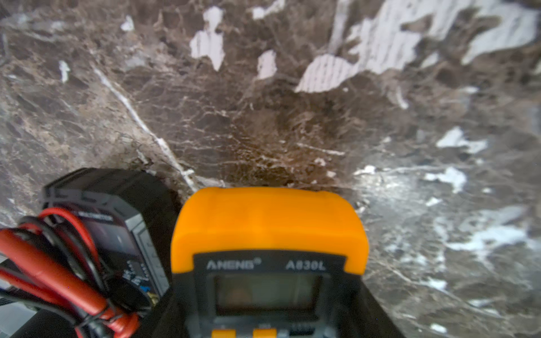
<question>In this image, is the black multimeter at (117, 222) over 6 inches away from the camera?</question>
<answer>no</answer>
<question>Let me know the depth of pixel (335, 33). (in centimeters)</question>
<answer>roughly 6.5 centimeters</answer>
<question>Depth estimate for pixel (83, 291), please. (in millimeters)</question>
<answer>roughly 94 millimeters</answer>
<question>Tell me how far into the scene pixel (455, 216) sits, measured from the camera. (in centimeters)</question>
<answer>roughly 8.2 centimeters</answer>
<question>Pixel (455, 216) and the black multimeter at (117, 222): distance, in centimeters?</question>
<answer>roughly 15.2 centimeters</answer>
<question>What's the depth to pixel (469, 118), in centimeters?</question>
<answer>roughly 6.7 centimeters</answer>
